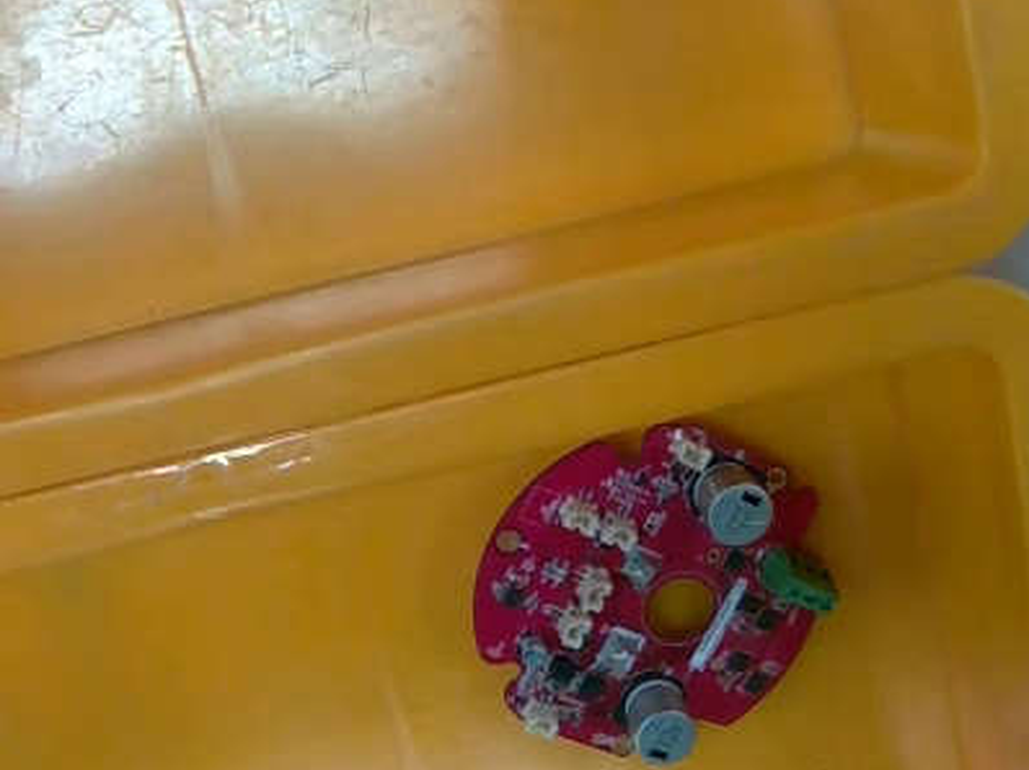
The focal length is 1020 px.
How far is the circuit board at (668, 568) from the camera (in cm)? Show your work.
Actual size ≈ 9.3 cm
Edges: (520, 717), (774, 463)
Size in the image = √((774 − 520)² + (717 − 463)²) = 359 px
Depth = focal length × actual size ÷ size in the image = 1020 × 9.3 ÷ 359 = 26.4 cm
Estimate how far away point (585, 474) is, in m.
0.249
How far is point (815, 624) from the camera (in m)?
0.275
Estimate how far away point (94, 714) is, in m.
0.274
